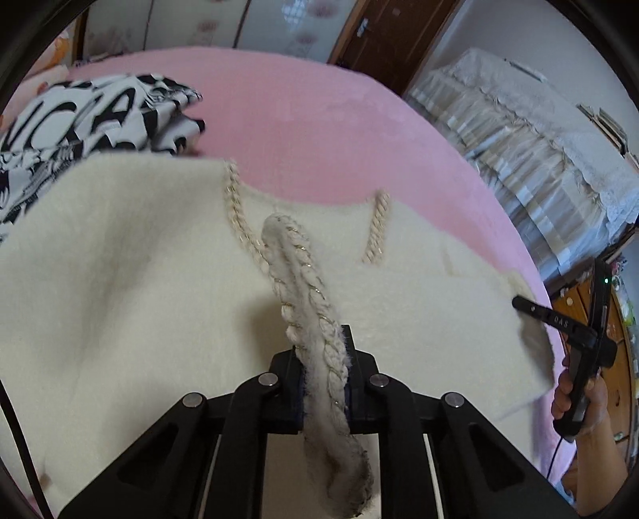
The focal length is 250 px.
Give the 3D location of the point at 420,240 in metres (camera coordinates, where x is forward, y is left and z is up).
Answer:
(0.271, -0.120, 0.036)

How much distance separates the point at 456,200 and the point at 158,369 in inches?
19.71

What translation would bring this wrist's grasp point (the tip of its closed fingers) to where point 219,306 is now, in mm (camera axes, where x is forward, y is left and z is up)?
(30, 68, 10)

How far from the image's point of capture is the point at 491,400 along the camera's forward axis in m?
0.183

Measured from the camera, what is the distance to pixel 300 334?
9.7cm

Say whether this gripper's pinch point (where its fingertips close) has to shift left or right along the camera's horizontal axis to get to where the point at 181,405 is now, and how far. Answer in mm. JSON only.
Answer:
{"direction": "left", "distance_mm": 42}

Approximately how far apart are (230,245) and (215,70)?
0.651 metres

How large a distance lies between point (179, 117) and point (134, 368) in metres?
0.247

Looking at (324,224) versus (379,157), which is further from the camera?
(379,157)

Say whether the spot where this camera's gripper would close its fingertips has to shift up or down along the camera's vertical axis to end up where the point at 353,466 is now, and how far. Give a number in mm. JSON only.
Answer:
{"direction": "down", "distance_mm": 32}

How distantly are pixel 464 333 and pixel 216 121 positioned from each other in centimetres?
44.3

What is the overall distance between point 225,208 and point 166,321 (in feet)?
0.355

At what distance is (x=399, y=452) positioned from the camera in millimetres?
45

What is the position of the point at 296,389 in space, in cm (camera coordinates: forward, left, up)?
(7.6, 0.7, -4.0)

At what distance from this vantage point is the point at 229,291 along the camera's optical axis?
0.169 metres

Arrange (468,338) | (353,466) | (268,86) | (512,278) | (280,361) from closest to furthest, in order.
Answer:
(353,466) → (280,361) → (468,338) → (512,278) → (268,86)

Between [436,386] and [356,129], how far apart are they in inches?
18.46

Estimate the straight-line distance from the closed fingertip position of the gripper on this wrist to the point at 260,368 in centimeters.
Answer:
5.0

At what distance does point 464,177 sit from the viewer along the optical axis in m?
0.504

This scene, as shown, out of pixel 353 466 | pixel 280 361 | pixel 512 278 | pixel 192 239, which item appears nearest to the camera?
pixel 353 466

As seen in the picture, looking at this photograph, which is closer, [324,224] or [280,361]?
[280,361]

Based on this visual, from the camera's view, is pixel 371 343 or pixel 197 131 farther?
pixel 197 131

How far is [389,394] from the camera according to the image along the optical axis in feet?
0.224

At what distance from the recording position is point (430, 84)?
118.5cm

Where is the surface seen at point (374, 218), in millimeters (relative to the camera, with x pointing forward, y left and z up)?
(261, -62, 58)

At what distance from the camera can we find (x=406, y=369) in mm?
172

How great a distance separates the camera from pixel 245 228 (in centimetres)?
20.3
